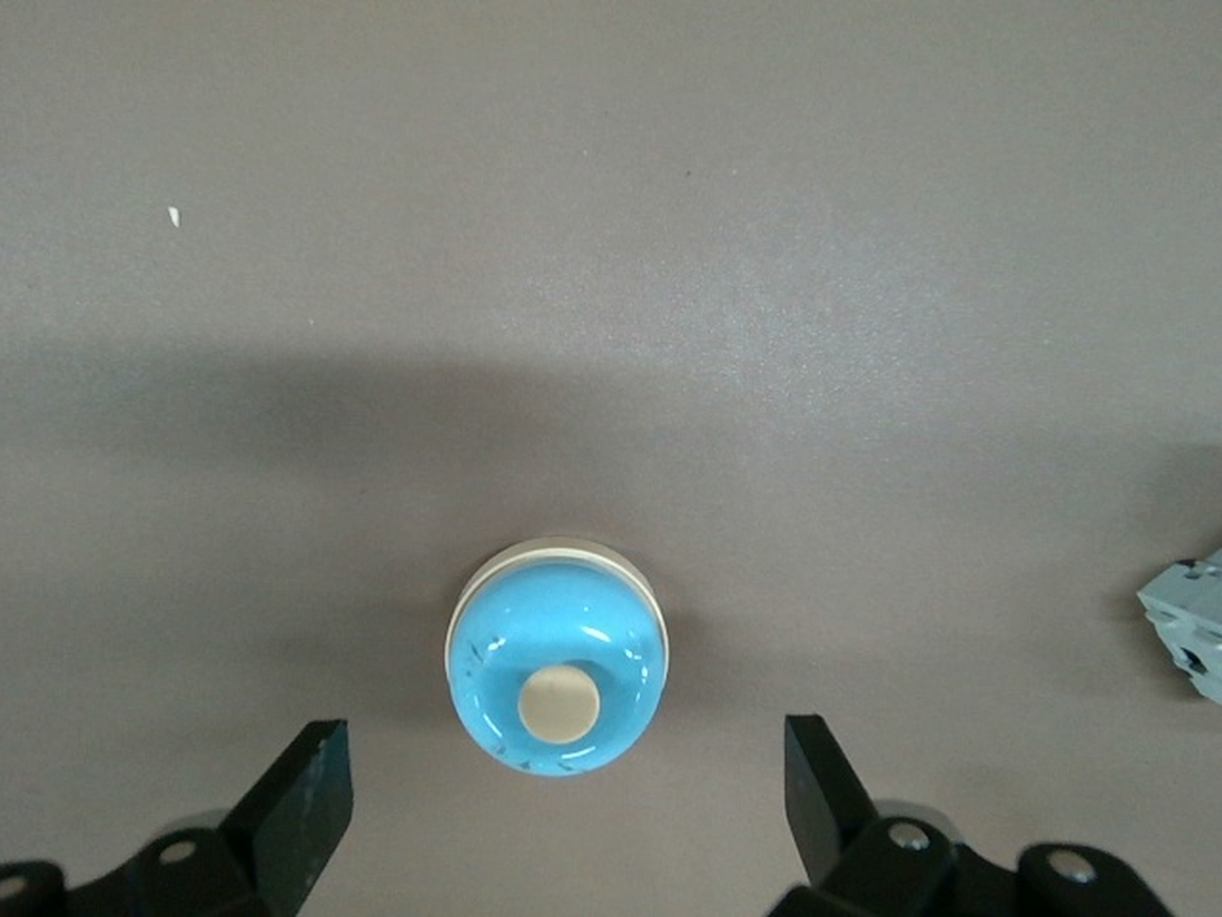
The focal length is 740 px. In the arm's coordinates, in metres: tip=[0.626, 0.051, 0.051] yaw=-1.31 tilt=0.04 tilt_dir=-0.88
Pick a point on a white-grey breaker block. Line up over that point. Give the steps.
White-grey breaker block: pixel (1188, 629)
Going straight down, the gripper lands at: (568, 702)
Offset right in the picture ≈ 0.179 m
Offset up in the picture ≈ 0.004 m
Picture right, in the arm's axes = (cos(yaw), sin(yaw)) = (cos(-1.31), sin(-1.31)) = (0.258, -0.966)
Picture up, in the arm's axes = (-sin(yaw), cos(yaw)) = (0.966, 0.258)
Move = offset right × picture right + offset up × picture up = 0.179 × (0.258, -0.966) + 0.004 × (0.966, 0.258) = (0.050, -0.172) m
New position = tip + move = (0.626, 0.051) + (0.050, -0.172) = (0.676, -0.121) m
Distance to move = √(0.050² + (-0.172)²) = 0.179 m
Lined up before the move (within 0.02 m)? 0.179 ≥ 0.02, so no
